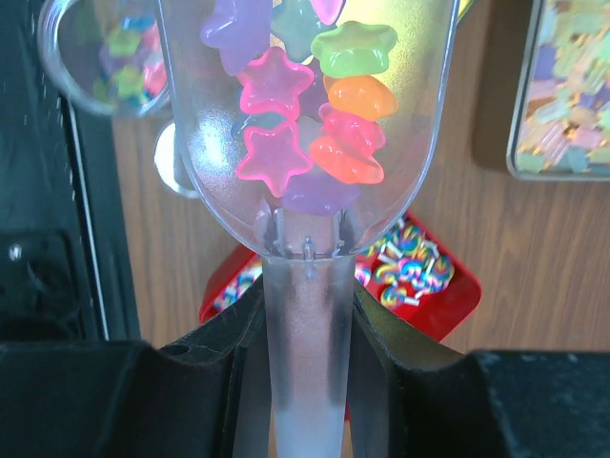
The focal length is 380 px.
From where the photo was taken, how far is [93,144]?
300 millimetres

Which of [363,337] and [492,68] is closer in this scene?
[363,337]

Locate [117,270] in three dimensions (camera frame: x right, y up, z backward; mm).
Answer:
(-174, -32, -333)

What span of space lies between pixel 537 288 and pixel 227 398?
1.408 feet

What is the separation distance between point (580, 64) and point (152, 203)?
391mm

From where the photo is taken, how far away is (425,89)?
3.29 inches

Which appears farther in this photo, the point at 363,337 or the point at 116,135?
the point at 116,135

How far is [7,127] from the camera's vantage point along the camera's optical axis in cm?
28.2

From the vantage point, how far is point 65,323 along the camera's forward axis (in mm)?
325

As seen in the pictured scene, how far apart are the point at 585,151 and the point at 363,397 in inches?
14.72

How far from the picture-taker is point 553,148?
0.34 metres

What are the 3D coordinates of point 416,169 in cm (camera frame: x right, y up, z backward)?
(2.5, 1.6, -9.1)

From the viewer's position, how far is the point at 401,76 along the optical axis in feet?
0.27

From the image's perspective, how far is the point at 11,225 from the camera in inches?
11.88

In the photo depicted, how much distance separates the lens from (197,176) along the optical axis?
0.278ft

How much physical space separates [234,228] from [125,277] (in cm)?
29.2

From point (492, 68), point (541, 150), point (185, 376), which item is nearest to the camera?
point (185, 376)
